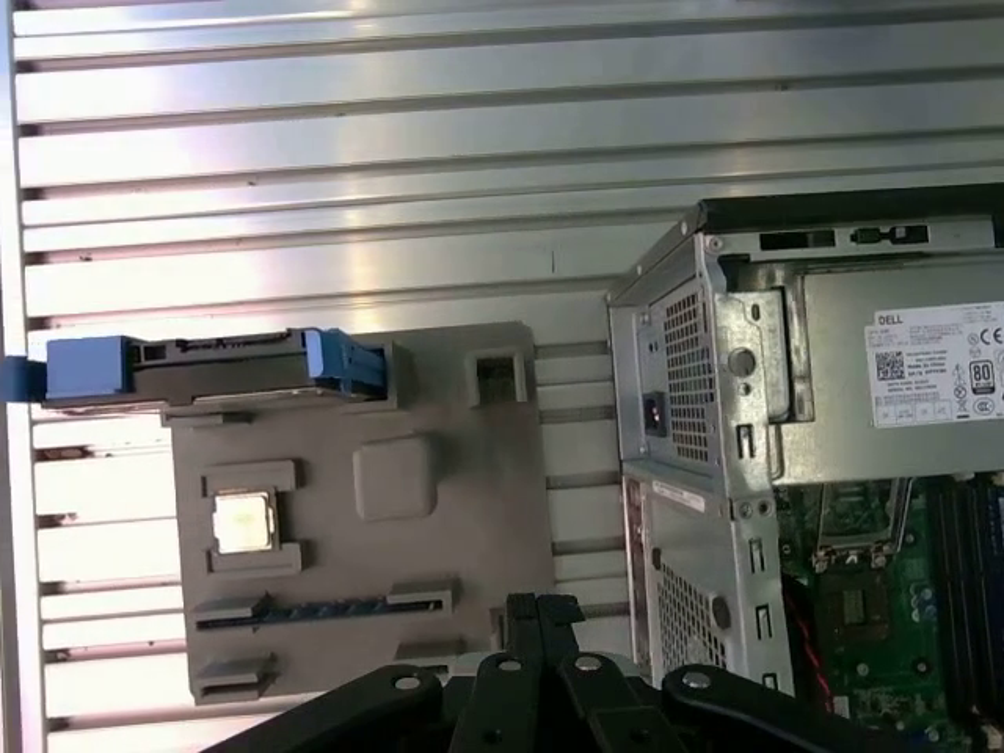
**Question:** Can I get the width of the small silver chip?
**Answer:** Approx. 3.6 cm.

